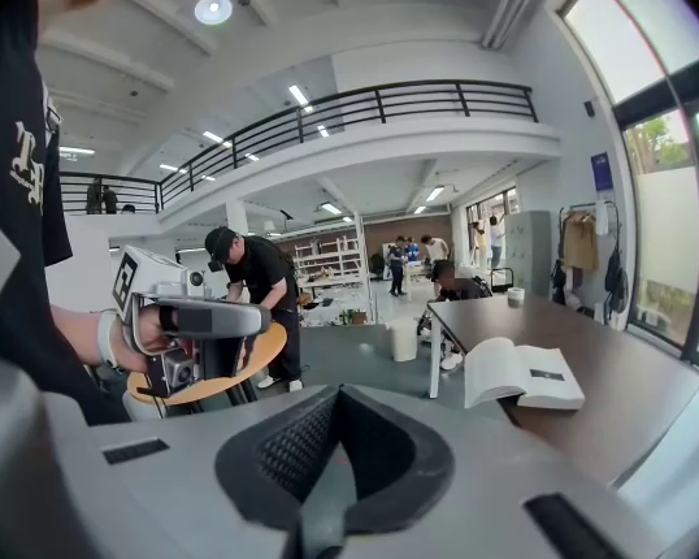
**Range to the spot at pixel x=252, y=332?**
~14.8 cm.

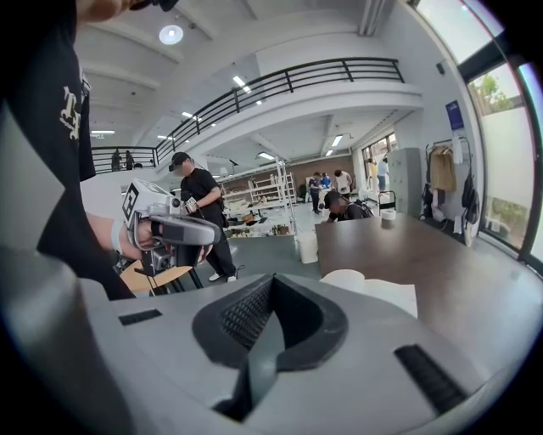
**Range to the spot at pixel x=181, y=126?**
~311.0 cm.

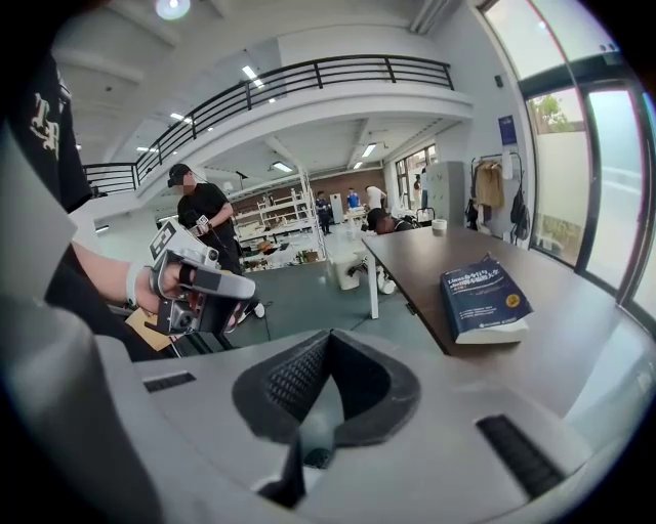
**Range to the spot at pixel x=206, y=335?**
~147.3 cm.

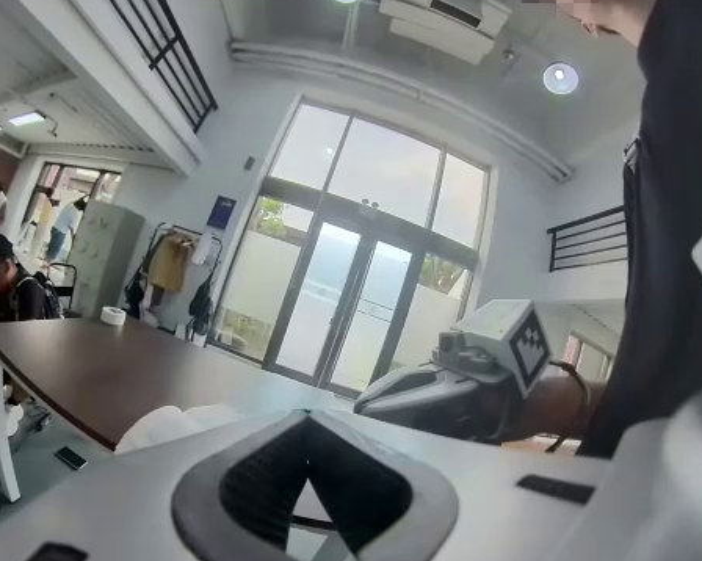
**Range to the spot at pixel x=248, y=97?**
~316.4 cm.

